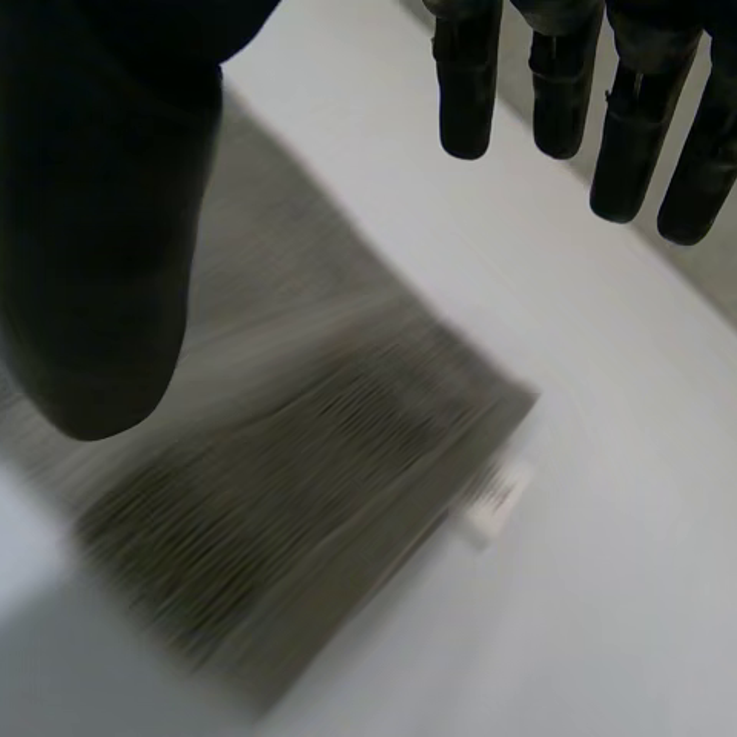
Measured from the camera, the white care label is 0.29 m away.
